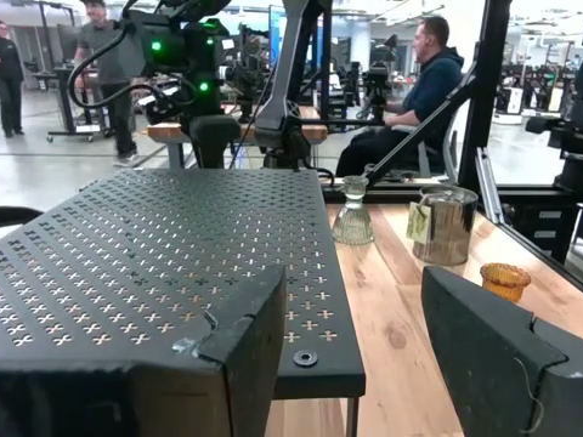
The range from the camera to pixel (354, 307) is 41.9 cm.
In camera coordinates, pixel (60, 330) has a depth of 17.5 cm.
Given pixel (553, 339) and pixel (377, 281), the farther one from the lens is pixel (377, 281).
